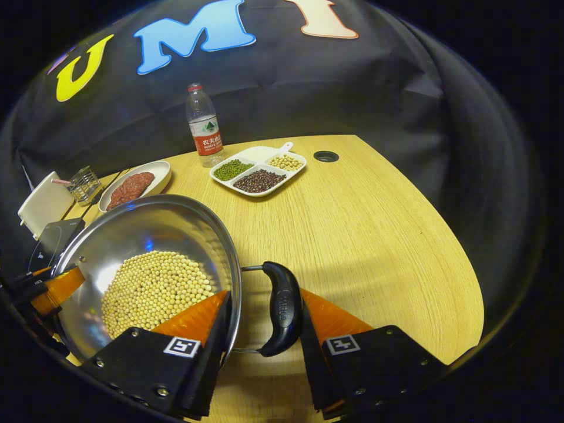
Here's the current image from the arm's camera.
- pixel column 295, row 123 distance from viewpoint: 0.465 metres
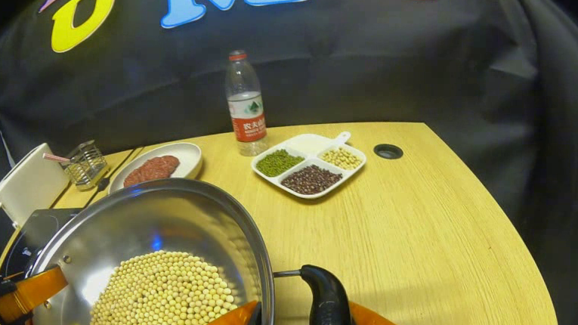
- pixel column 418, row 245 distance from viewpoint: 0.232 metres
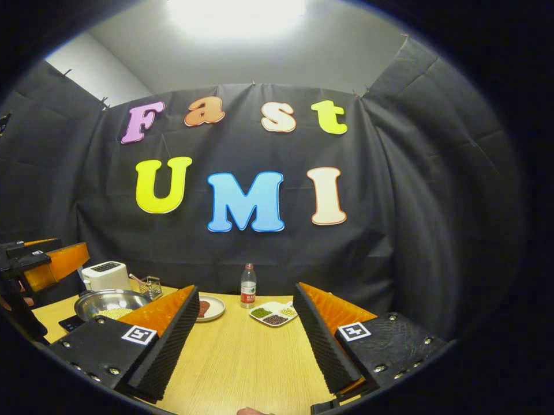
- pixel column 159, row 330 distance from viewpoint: 0.060 metres
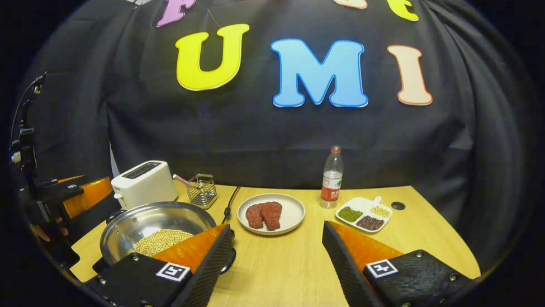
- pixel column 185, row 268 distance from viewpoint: 0.064 metres
